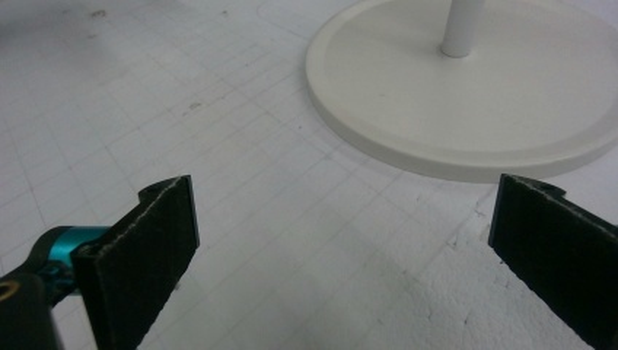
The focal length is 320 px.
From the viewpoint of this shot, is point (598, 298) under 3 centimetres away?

nope

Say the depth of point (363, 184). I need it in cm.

16.9 centimetres

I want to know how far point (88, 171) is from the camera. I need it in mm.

199 millimetres

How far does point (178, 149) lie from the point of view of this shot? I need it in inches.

8.0 inches

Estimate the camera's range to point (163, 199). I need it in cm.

7.3 centimetres

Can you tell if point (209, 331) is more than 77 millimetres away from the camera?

yep

